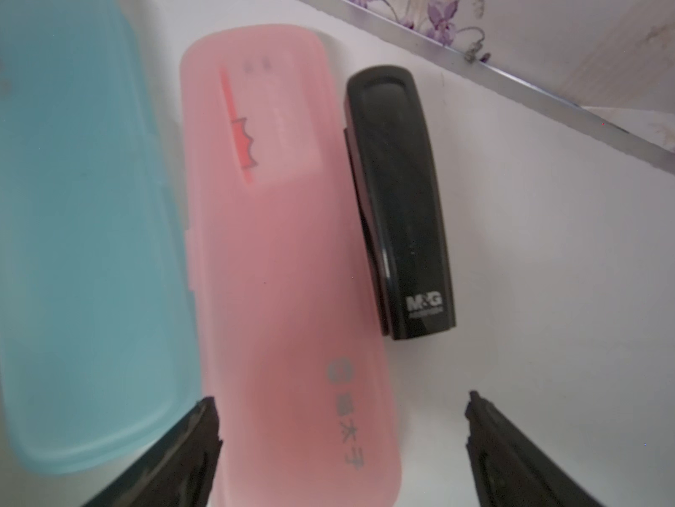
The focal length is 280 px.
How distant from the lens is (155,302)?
123 millimetres

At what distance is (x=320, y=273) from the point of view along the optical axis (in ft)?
0.410

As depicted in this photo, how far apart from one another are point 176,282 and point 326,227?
0.072m

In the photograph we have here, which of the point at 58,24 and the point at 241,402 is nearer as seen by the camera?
the point at 241,402

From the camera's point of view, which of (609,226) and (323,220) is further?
(609,226)

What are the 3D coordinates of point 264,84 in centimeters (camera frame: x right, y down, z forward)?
(-3.7, -7.9, 14.2)

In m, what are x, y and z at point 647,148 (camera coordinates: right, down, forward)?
(0.197, -0.062, 0.180)

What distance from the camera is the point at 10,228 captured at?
12.6cm

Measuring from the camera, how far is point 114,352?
11.8cm

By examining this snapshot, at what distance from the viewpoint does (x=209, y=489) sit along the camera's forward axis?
0.283 feet

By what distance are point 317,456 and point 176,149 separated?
0.500ft

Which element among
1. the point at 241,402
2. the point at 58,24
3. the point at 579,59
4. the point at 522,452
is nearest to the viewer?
the point at 522,452

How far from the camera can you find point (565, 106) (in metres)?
0.187

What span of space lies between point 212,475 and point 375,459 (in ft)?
0.203

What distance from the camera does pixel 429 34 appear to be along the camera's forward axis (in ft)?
0.645

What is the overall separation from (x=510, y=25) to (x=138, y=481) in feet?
0.857

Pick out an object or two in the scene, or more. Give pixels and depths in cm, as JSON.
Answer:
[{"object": "blue pencil case", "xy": [75, 220], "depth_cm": 12.7}, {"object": "pink pencil case", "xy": [282, 263], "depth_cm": 12.5}, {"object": "black stapler", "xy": [400, 197], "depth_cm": 11.2}, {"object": "white bench", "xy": [567, 307], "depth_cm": 14.3}]

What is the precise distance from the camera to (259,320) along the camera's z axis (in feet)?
0.394
